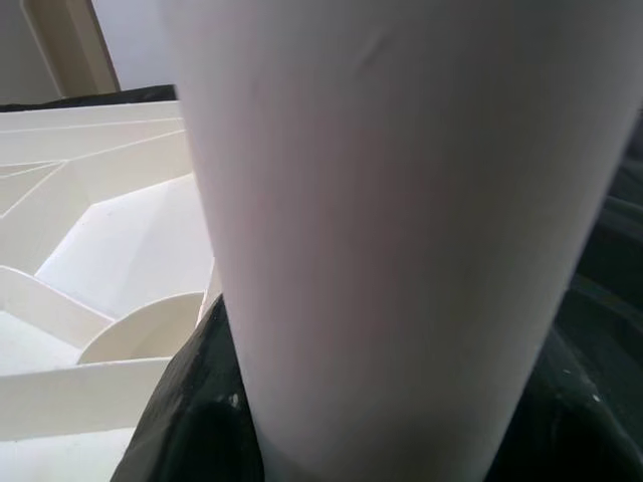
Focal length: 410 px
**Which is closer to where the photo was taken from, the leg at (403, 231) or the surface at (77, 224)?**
The nearer one is the leg at (403, 231).

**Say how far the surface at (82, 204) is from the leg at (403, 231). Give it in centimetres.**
~24.3 centimetres

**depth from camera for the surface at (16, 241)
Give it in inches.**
The camera is 8.1 inches from the surface at (16, 241).

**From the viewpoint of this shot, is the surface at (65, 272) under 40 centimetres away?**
Yep

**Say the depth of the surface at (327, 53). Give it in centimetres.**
It's about 3.7 centimetres away.

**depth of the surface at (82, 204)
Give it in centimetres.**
Roughly 23.8 centimetres from the viewpoint.

